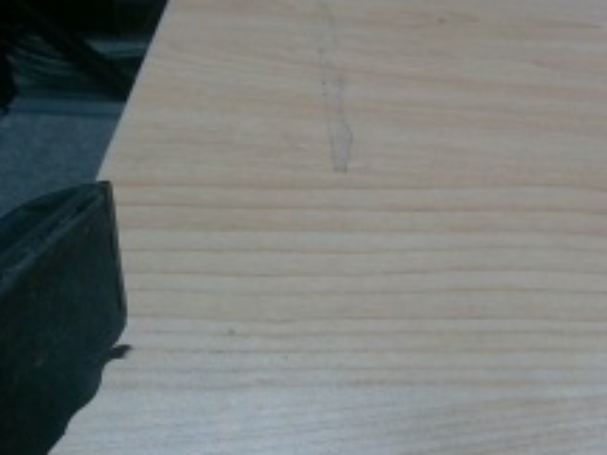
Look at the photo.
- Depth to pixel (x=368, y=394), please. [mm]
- 150mm.
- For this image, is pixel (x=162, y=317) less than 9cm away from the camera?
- Nope.
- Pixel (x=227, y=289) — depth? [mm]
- 173mm.
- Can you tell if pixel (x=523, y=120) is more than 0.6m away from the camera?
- Nope.
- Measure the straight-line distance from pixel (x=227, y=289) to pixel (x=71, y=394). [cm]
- 9.5cm.
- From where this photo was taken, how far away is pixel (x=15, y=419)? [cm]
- 6.8cm.
